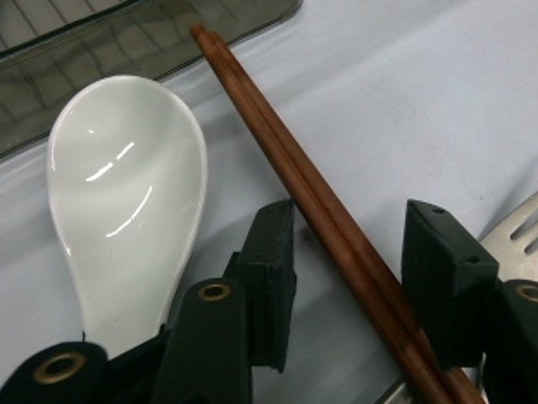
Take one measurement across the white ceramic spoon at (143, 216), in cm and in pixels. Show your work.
Physical size ≈ 3.7 cm
Edge pixels: (54, 216), (199, 216)
Apparent size = 199 - 54 = 145 px
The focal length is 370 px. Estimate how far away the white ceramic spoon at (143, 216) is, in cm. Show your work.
Depth = focal length × physical size / apparent size = 370 × 3.7 / 145 = 9.4 cm
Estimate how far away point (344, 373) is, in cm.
10.0
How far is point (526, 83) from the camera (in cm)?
14.4
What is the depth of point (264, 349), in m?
0.067
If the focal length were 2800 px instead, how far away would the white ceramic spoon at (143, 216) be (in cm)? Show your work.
Depth = focal length × physical size / apparent size = 2800 × 3.7 / 145 = 71.4 cm
